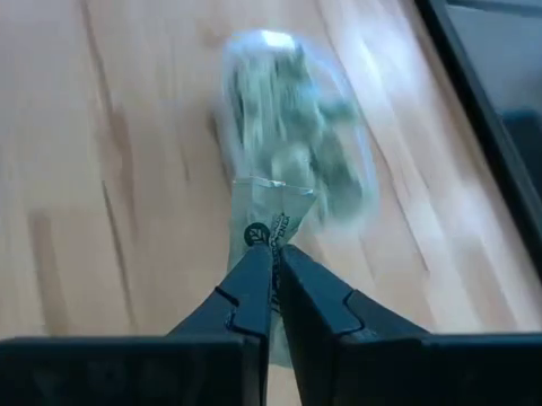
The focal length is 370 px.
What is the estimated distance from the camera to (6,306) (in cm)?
18.3

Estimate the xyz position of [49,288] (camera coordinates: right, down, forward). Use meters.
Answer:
(-0.123, 0.047, 0.194)

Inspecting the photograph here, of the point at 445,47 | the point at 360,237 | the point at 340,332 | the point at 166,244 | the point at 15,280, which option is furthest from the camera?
the point at 445,47

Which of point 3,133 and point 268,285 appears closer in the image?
point 268,285

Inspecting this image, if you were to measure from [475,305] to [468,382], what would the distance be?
33.2cm

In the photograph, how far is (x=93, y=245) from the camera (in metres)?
0.210

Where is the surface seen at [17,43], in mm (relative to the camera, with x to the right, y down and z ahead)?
(-165, -104, 226)

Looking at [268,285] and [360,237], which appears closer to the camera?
[268,285]

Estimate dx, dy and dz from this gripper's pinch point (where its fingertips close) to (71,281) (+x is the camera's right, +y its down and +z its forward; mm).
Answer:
(-116, 26, 90)

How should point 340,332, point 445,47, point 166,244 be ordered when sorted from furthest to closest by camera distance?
point 445,47, point 166,244, point 340,332

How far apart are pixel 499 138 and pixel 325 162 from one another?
24.5 cm

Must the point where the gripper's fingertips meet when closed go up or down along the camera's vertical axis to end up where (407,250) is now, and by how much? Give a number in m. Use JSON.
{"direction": "down", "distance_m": 0.021}

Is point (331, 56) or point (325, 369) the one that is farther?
point (331, 56)

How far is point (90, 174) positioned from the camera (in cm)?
22.1

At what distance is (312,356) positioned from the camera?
75 mm

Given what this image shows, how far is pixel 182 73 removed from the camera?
0.887ft

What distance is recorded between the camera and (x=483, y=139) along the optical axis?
0.388 metres

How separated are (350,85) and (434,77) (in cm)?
11.6

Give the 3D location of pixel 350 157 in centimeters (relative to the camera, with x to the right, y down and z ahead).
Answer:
(5.4, -3.1, 25.5)

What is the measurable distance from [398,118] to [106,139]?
0.853 ft

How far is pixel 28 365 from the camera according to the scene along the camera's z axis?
1.28 inches

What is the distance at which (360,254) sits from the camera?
28.9cm

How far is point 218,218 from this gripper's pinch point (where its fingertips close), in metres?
0.145

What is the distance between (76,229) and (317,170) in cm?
15.3

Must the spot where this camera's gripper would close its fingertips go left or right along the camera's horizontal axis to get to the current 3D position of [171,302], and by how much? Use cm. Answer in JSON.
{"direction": "left", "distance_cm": 6.4}

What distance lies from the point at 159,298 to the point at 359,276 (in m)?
0.148

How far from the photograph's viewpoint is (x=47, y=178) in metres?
0.210
